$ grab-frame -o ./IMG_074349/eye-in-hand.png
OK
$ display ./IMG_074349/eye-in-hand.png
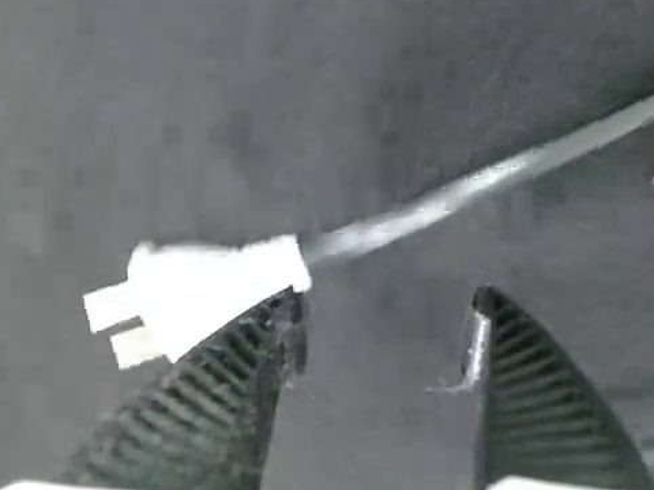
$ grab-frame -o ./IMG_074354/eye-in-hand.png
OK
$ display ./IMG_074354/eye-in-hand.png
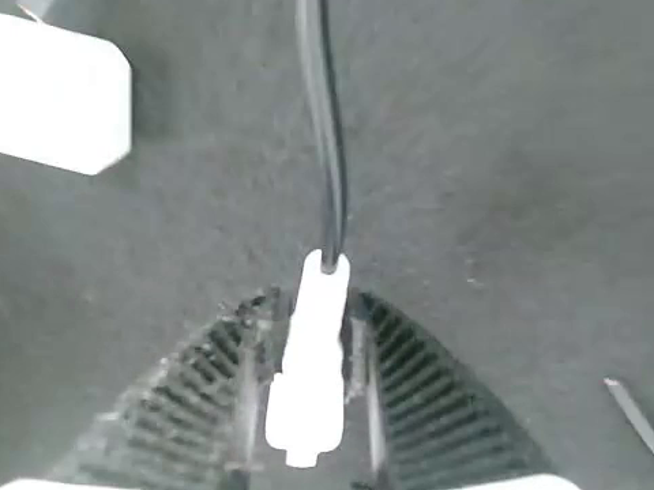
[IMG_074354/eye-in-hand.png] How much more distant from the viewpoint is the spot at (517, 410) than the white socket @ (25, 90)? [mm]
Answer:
63
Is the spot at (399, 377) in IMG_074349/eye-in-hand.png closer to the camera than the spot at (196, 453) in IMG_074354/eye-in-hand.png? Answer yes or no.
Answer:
no
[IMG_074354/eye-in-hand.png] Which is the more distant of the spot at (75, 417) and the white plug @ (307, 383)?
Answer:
spot at (75, 417)
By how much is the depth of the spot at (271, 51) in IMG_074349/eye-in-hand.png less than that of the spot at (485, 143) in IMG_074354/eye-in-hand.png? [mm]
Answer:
53
